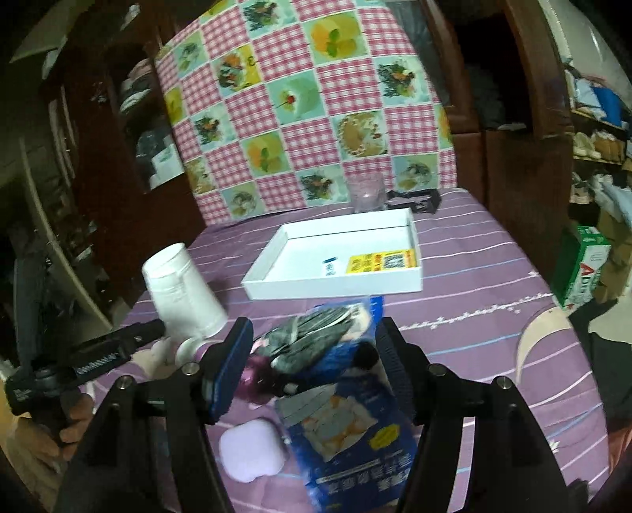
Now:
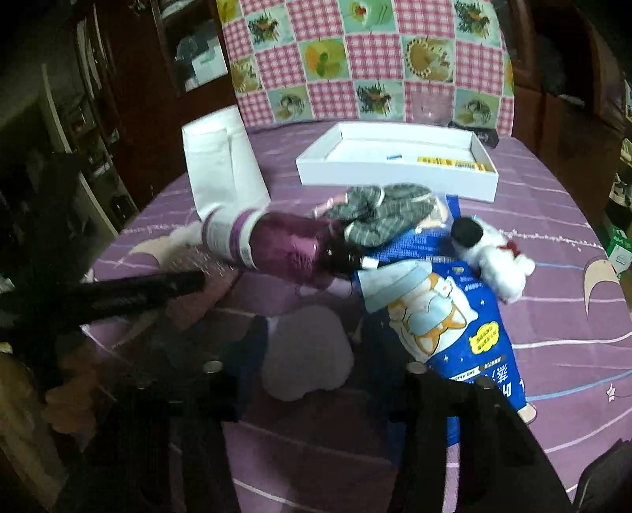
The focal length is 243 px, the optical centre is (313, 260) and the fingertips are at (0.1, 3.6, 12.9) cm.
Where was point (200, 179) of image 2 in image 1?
[165, 312]
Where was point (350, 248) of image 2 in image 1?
[277, 377]
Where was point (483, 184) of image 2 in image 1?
[407, 279]
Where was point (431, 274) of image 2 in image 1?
[333, 396]
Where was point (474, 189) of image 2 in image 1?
[398, 285]
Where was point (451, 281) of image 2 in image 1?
[352, 398]
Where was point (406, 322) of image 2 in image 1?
[316, 431]
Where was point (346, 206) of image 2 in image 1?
[268, 347]
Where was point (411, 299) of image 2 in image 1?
[319, 416]
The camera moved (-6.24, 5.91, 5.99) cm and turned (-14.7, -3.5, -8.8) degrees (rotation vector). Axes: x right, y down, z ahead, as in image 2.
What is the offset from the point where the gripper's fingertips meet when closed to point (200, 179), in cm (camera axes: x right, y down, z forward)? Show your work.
Same point in image 1: (165, 312)
Lens distortion: too large to triangulate
Estimated depth ≈ 25.6 cm
Right of the camera ≈ -13.3 cm
Down from the camera ≈ -9.6 cm
From the fingertips = (right, down, depth) - fingertips = (-13.3, -9.6, 25.6) - (0.1, 3.6, 12.9) = (-13.4, -13.2, 12.7) cm
Between the fingers? no
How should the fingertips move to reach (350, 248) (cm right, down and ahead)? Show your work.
Same point in image 1: (277, 377)
Lens distortion: too large to triangulate
Estimated depth ≈ 17.8 cm
Right of the camera = (x - centre x) · depth / focal length = (350 - 313) · 17.8 / 243 = 2.7 cm
Down from the camera = (y - centre y) · depth / focal length = (248 - 260) · 17.8 / 243 = -0.9 cm
From the fingertips = (right, down, depth) - fingertips = (2.7, -0.9, 17.8) - (0.1, 3.6, 12.9) = (2.6, -4.5, 4.9) cm
Between the fingers? no
